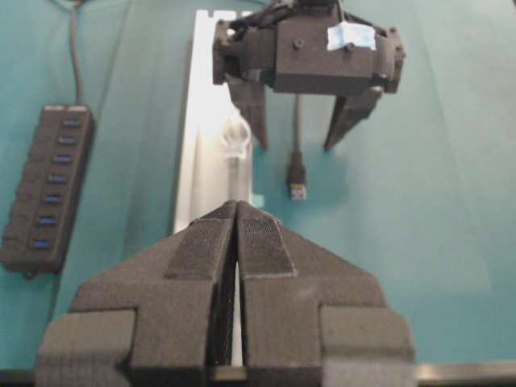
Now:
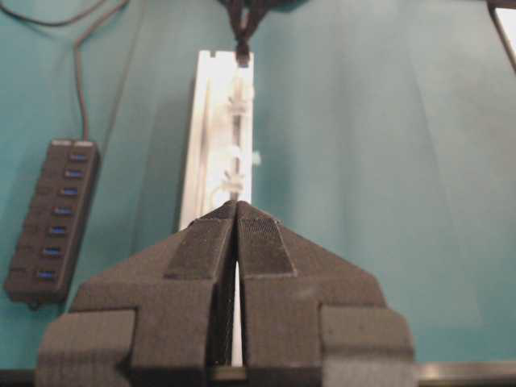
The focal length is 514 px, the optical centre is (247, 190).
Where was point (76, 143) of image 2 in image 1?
[69, 109]
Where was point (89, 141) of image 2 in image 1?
[83, 106]
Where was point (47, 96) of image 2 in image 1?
[39, 58]
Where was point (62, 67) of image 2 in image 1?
[54, 28]
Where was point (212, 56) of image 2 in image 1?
[210, 15]
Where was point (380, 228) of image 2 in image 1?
[386, 194]
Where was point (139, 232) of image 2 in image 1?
[136, 199]
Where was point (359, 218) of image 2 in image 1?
[364, 184]
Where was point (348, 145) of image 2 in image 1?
hidden
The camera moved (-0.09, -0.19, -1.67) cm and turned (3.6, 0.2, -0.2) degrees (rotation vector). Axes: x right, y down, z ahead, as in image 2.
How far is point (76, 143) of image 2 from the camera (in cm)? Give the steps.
Match in image 1: (69, 109)
Lens distortion: small
Corrected for the turn = (69, 109) rotated by (-3.6, -0.2, 0.2) degrees = (69, 141)
Disparity in x = 69 - 76 = -7 px, too small to triangulate
Depth ≈ 49.9 cm
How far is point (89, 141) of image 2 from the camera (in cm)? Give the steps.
Match in image 1: (83, 106)
Lens distortion: small
Corrected for the turn = (83, 106) rotated by (-3.6, -0.2, 0.2) degrees = (83, 138)
Disparity in x = 83 - 89 = -6 px, too small to triangulate
Depth ≈ 50.3 cm
